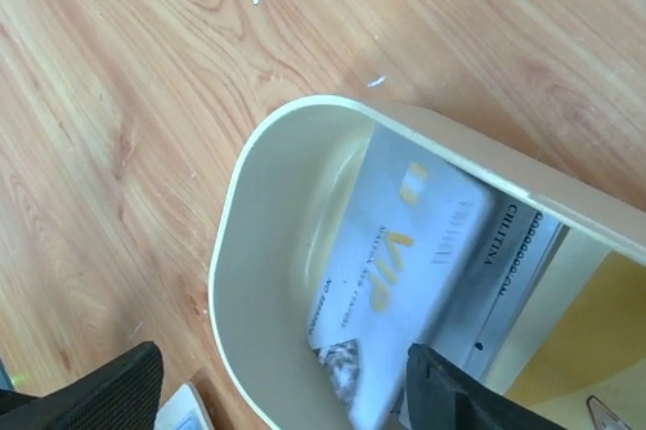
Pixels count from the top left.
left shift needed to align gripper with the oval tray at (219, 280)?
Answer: Yep
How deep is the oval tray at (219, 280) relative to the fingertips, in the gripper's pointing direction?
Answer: Approximately 3.6 centimetres.
